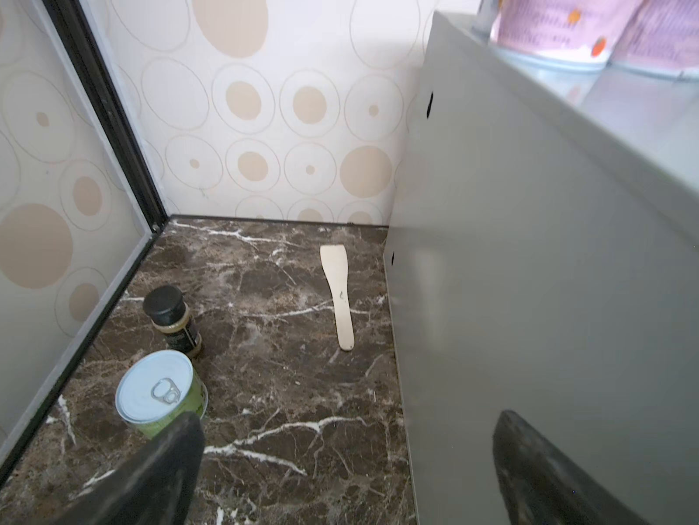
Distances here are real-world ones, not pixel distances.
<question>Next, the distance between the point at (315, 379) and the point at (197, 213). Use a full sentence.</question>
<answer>Measured in 3D, the distance from the point at (315, 379) to the point at (197, 213) is 45.2 centimetres.</answer>
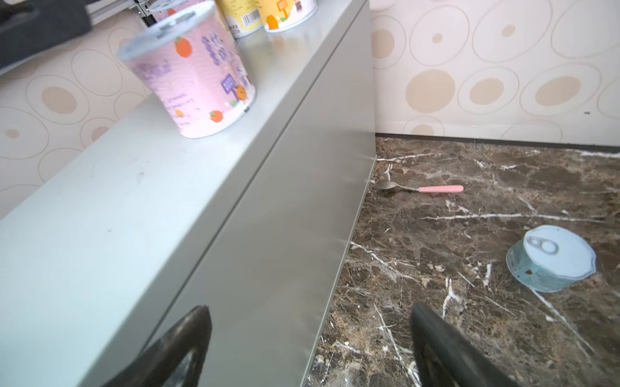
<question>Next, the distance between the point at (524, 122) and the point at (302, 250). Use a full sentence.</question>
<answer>Measured in 3D, the distance from the point at (524, 122) to the point at (302, 250) is 58.1 centimetres.</answer>
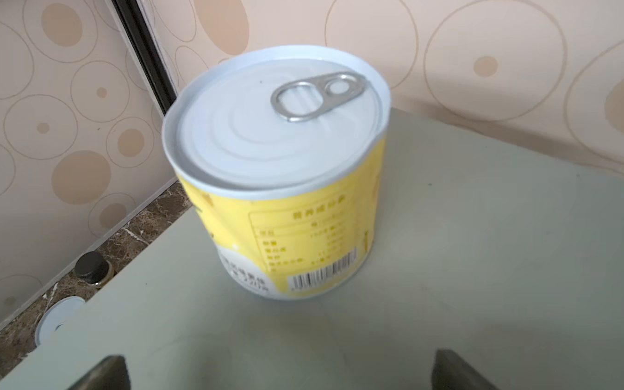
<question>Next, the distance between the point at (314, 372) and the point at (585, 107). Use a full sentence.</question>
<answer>Measured in 3D, the distance from the point at (314, 372) to the point at (585, 107) is 28.9 centimetres.</answer>
